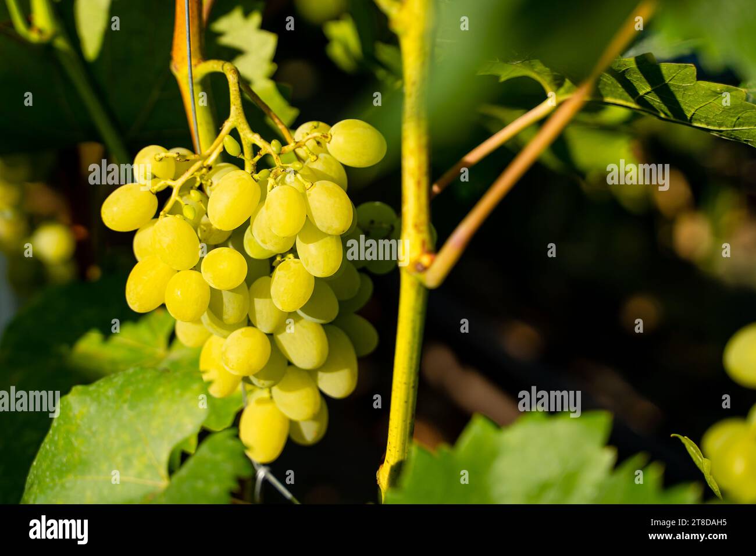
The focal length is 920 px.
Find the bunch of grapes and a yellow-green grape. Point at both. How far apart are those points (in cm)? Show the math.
Bunch of grapes: pixel (261, 274), depth ~ 41.9 cm
Yellow-green grape: pixel (337, 365), depth ~ 43.4 cm
Gap in the image plane ~ 5.5 cm
Depth gap = 43.4 - 41.9 = 1.5 cm
Straight-line distance = sqrt(gap in the image plane**2 + depth gap**2) = sqrt(5.5**2 + 1.5**2) = 5.7 cm
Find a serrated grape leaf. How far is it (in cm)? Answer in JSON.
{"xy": [526, 466], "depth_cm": 33.8}
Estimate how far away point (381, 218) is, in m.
0.427
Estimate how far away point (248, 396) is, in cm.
46.3
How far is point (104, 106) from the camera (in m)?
0.540
